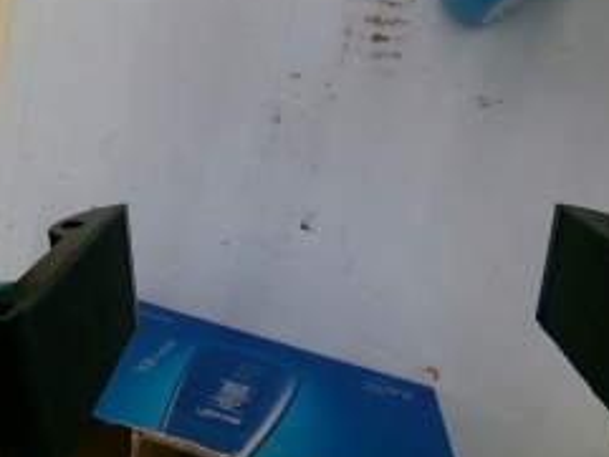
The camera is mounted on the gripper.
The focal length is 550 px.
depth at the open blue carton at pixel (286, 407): 29.8 centimeters
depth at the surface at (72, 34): 38.5 centimeters
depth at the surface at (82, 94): 39.0 centimeters
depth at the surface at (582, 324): 9.6 centimeters
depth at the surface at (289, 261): 38.9 centimeters
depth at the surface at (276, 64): 37.4 centimeters
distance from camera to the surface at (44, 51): 38.9 centimeters
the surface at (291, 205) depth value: 38.4 centimeters
